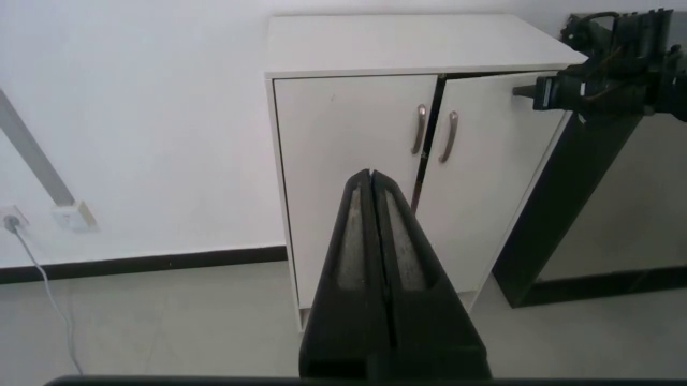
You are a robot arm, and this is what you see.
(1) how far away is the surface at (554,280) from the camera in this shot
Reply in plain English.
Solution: The distance from the camera to the surface at (554,280) is 39.1 inches.
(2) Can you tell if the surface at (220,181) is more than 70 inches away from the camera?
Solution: no
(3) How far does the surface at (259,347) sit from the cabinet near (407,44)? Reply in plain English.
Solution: The distance separating the cabinet near (407,44) and the surface at (259,347) is roughly 32.9 inches.
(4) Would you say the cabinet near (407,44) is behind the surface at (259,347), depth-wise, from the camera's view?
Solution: no
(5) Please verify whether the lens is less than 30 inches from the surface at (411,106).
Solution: yes
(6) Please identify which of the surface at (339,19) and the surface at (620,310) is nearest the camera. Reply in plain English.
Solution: For the surface at (339,19) versus the surface at (620,310), closer to the camera is the surface at (339,19).
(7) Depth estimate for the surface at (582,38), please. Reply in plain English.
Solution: The z-distance from the camera to the surface at (582,38) is 28.6 inches.
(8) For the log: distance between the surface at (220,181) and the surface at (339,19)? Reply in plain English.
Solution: The estimated distance from the surface at (339,19) to the surface at (220,181) is 19.8 inches.
